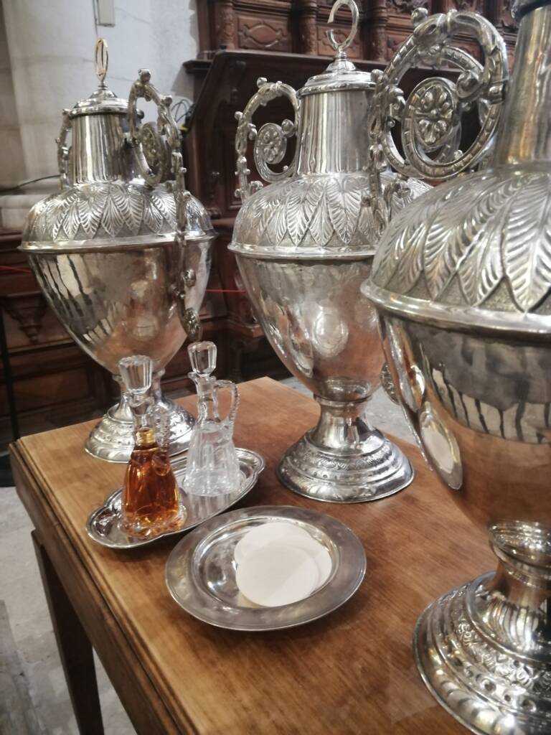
From the image, the width of the tall silver vessel near x=121, y=245 is estimated at 7 inches.
Comparing how far the tall silver vessel near x=121, y=245 and the round silver dish near x=217, y=570 are from the camera, the farther is the tall silver vessel.
In actual size, the bigger of the tall silver vessel near x=121, y=245 and the round silver dish near x=217, y=570 is the tall silver vessel.
